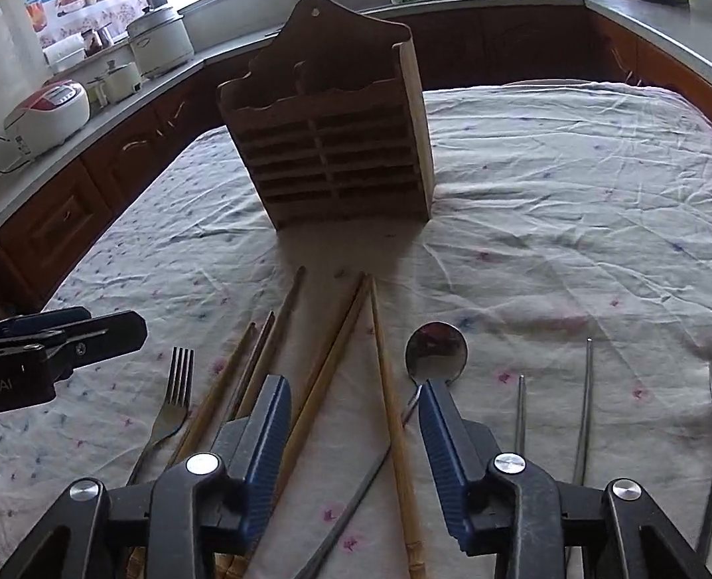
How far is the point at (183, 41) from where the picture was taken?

roughly 1469 millimetres

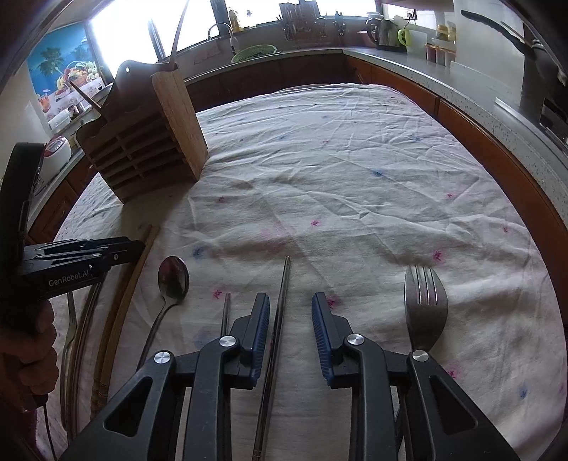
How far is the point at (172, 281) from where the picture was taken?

roughly 139 millimetres

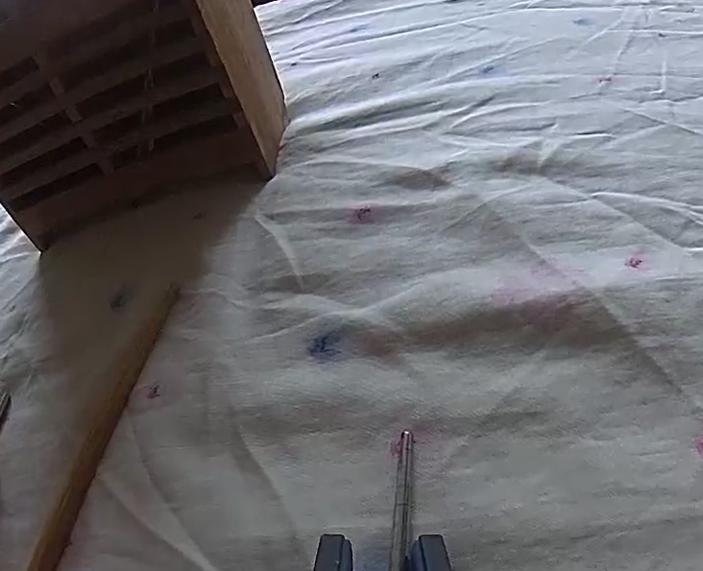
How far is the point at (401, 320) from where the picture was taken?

roughly 173 millimetres

